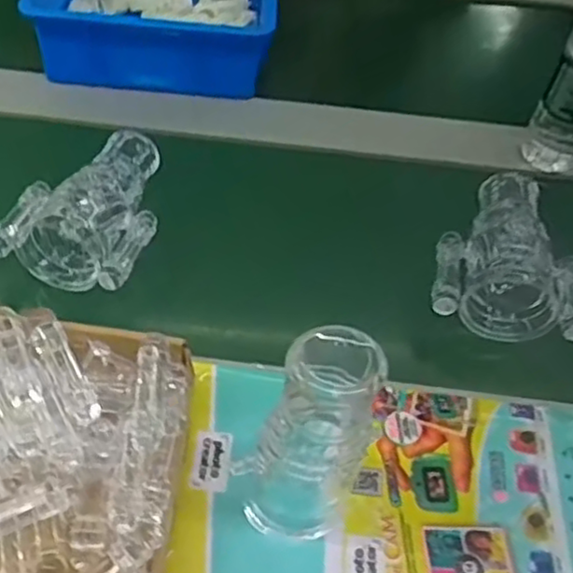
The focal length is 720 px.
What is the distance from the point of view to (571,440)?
1.931 ft

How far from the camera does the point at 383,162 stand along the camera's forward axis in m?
0.829

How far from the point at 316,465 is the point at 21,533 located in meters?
0.208

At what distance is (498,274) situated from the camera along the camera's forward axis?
653 millimetres

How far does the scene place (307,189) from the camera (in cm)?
91.6

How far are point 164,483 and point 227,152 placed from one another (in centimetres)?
56.5

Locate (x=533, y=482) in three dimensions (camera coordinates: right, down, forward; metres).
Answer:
(0.186, 0.150, 0.551)

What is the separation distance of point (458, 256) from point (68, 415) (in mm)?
379

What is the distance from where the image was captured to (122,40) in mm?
802

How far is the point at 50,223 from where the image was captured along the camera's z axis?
2.015 ft

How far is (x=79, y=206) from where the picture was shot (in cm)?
62.0

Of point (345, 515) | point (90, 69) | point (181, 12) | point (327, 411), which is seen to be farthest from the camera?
point (181, 12)

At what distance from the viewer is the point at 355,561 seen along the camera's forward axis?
49.6 cm

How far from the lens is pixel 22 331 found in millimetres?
504

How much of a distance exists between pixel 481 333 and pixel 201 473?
0.292m

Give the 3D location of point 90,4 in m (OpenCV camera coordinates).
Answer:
(-0.248, -0.352, 0.914)

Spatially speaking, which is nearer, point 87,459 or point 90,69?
point 87,459

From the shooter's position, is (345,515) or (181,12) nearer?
(345,515)

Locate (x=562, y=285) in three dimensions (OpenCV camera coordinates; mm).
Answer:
(235, 1, 643)

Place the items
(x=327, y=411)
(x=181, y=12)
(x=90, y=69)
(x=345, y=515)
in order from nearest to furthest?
(x=327, y=411) → (x=345, y=515) → (x=90, y=69) → (x=181, y=12)

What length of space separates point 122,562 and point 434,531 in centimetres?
22.7

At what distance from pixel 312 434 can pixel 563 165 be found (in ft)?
1.782

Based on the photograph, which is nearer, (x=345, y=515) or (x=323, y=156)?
(x=345, y=515)
